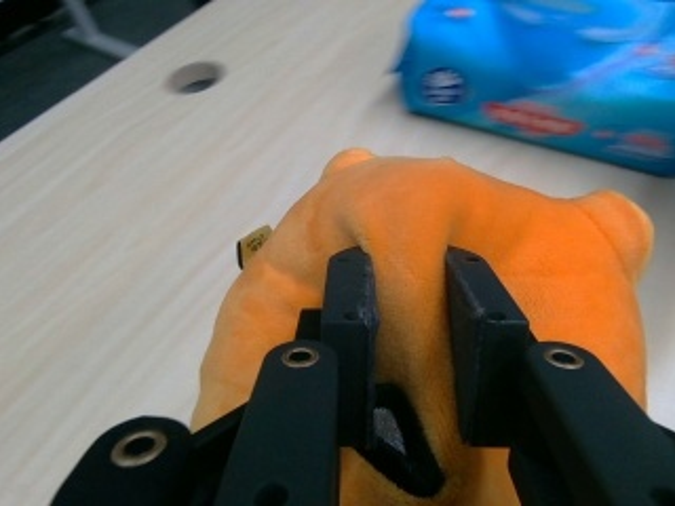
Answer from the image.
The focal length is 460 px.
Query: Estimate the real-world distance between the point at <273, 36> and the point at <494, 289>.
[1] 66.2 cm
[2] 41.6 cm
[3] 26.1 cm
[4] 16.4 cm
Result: 2
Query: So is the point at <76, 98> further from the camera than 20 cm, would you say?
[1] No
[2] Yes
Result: 2
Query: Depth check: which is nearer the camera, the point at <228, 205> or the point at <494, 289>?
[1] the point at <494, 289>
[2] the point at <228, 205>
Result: 1
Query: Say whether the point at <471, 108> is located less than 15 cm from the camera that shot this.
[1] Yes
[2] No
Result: 2
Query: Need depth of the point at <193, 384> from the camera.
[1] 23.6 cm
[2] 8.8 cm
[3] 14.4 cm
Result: 1
